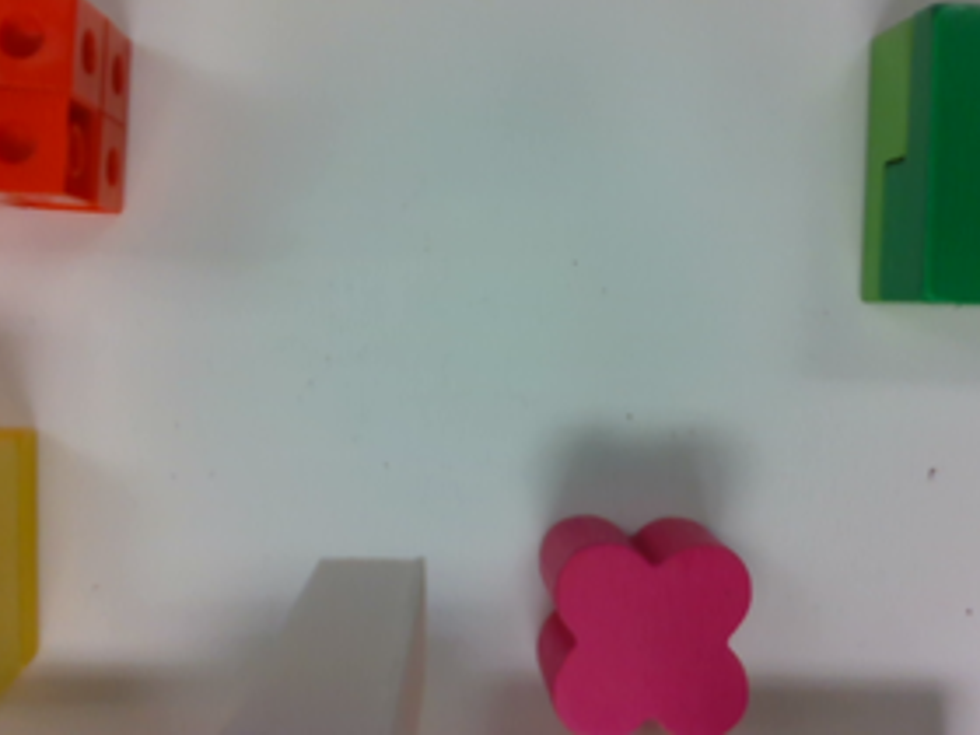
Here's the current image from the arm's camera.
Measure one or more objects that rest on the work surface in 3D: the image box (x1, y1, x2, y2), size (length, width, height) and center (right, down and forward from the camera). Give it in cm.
1. red cube block: [94, 119, 126, 214]; [1.8, 0.2, 1.6]; [-7.9, -4.2, 22.3] cm
2. red cube block: [102, 24, 133, 126]; [1.8, 0.2, 1.6]; [-7.8, -6.1, 22.2] cm

